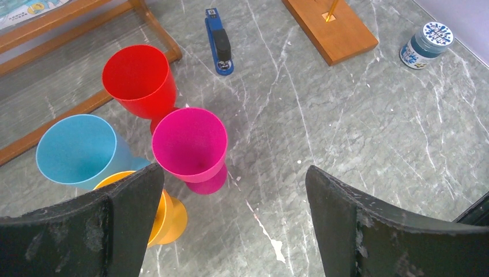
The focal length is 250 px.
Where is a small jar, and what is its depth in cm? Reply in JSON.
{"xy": [432, 40], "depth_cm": 46.9}
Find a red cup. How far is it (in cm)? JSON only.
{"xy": [138, 82], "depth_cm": 36.3}
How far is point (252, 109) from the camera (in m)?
0.48
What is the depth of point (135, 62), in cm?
33.9
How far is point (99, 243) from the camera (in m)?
0.09
